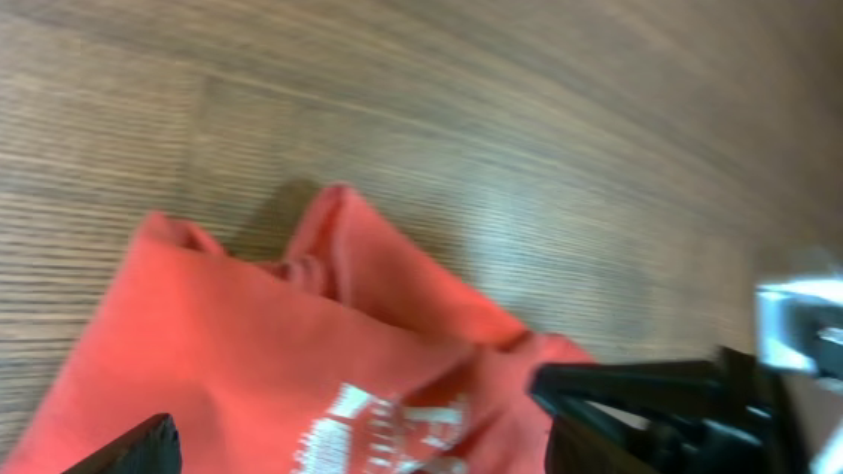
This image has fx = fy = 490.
How far does the hand have to reach forward to get level with the red cloth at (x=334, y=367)?
A: 5.7 centimeters
B: 4.0 centimeters
C: 8.1 centimeters
C
Which way, and how far, should the hand shift sideways to be centered on the red cloth?
1.2 centimeters to the left
